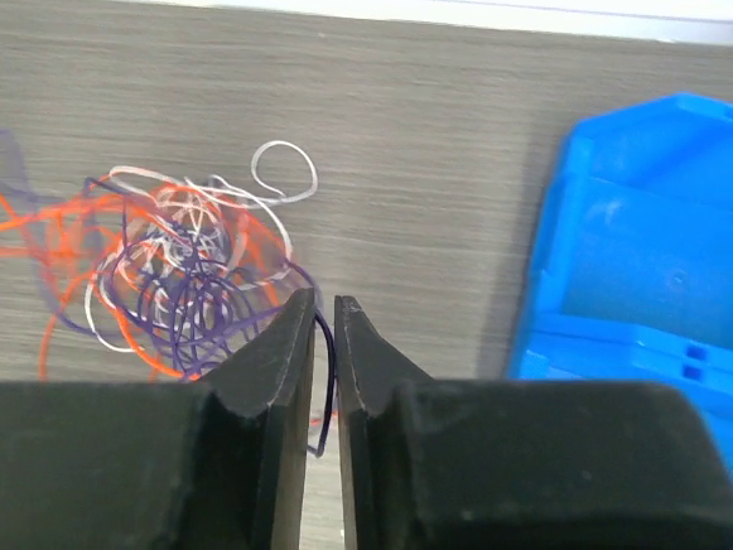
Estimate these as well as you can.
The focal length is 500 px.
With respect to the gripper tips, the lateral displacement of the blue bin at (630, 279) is 228 millimeters right.
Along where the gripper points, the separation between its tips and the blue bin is 137 millimeters.
